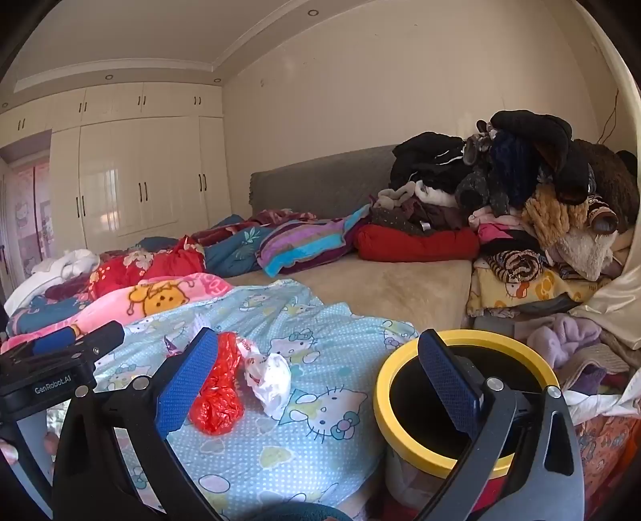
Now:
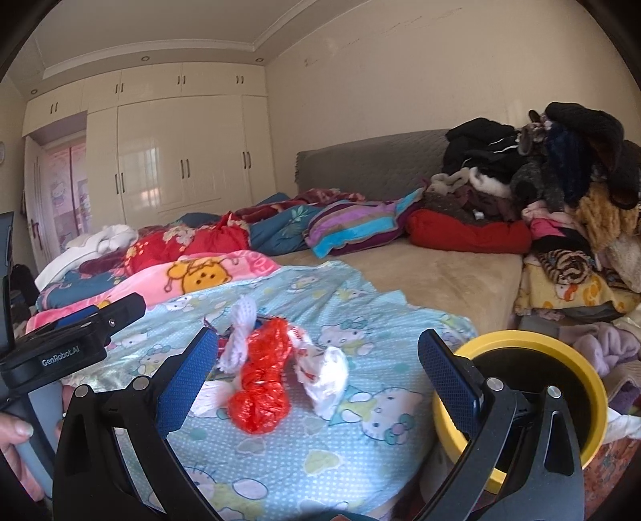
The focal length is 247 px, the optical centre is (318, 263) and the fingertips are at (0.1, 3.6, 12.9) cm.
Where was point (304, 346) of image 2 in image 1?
[252, 355]
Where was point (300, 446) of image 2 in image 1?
[254, 443]
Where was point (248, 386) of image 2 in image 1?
[204, 392]
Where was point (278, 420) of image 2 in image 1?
[233, 421]
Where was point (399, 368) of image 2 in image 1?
[342, 372]
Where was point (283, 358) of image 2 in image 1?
[233, 366]
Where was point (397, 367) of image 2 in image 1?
[340, 371]
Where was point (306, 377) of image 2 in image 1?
[253, 381]
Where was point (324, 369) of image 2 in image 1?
[268, 372]
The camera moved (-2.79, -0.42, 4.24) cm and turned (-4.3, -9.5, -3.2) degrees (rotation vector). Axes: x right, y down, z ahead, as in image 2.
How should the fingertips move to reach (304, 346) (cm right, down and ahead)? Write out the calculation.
Match in image 1: (252, 355)
Lens distortion: too large to triangulate
Estimated depth ≈ 30.7 cm
Right of the camera ≈ -1.8 cm
Down from the camera ≈ 10.7 cm
Offset = (right, down, depth) - fingertips = (-1.8, 10.7, 30.7) - (0.1, 3.6, 12.9) = (-1.9, 7.1, 17.8) cm
Between the fingers? no
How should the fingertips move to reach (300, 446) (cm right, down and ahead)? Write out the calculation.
Match in image 1: (254, 443)
Lens distortion: too large to triangulate
Estimated depth ≈ 21.3 cm
Right of the camera ≈ -2.0 cm
Down from the camera ≈ 19.9 cm
Offset = (right, down, depth) - fingertips = (-2.0, 19.9, 21.3) - (0.1, 3.6, 12.9) = (-2.1, 16.3, 8.4) cm
Between the fingers? no
